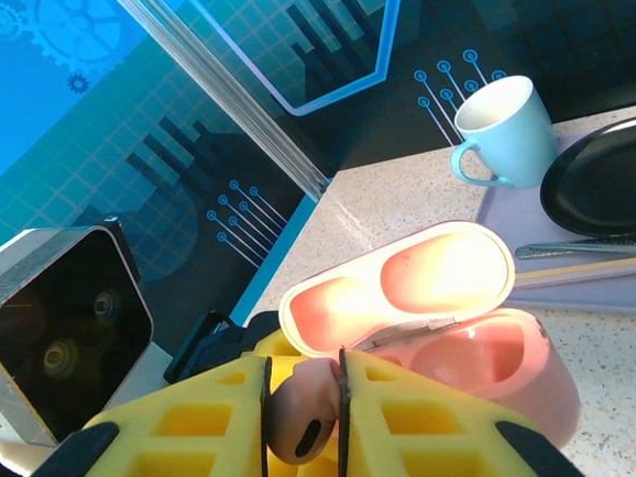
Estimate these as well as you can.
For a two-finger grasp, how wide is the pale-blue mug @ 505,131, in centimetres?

approximately 10.2 cm

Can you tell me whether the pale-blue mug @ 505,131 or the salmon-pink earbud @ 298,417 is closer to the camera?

the salmon-pink earbud

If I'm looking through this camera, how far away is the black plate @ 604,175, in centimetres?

approximately 41.0 cm

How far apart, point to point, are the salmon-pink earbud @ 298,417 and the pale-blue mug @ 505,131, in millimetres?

approximately 421 mm

